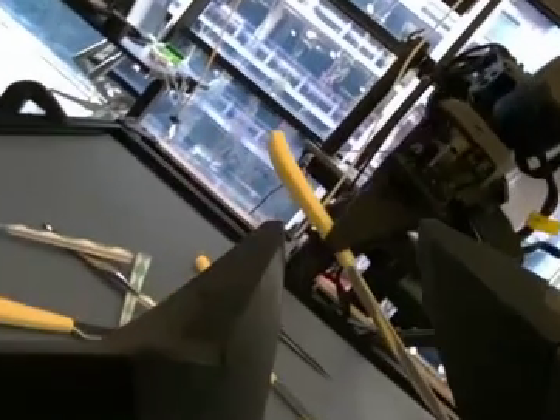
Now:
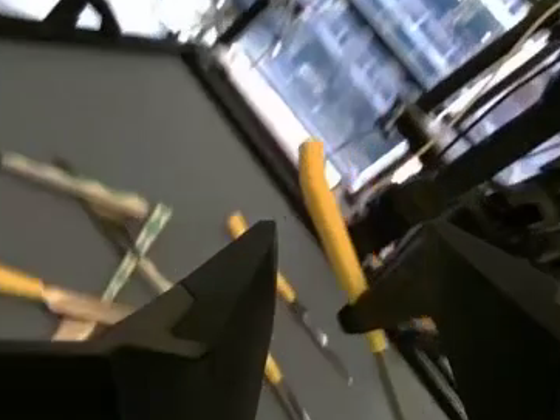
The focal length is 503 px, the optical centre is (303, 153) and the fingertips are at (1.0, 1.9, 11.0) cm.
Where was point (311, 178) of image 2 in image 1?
[283, 164]
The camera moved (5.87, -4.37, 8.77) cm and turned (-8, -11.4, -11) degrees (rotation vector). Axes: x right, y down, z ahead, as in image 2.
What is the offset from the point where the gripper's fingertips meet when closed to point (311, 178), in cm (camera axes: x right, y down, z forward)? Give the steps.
In image 1: (283, 164)
Lens distortion: small
With the camera's turn undone = (283, 164) rotated by (8, 11.4, 11) degrees = (389, 99)
Shift in y = 99 − 178 = -79 px
Pixels from centre = 99 − 153 = -54 px
Depth = (focal length × move down − pixels from centre × move ahead) ÷ shift = (503 × (-4.37) − (-54) × 8.77) ÷ (-79) = (-2198.11 − (-473.58)) ÷ (-79) = -1724.53 ÷ (-79) = 21.8 cm
Right of the camera = (x − centre x) × depth ÷ focal length = (311 − 303) × 21.8 ÷ 503 = 0.3 cm
Down from the camera = (y − centre y) × depth ÷ focal length = (178 − 153) × 21.8 ÷ 503 = 1.1 cm
Offset = (right, down, depth) − fingertips = (0.3, 1.1, 21.8) − (1.0, 1.9, 11.0) = (-0.7, -0.8, 10.8) cm
Between the fingers? no
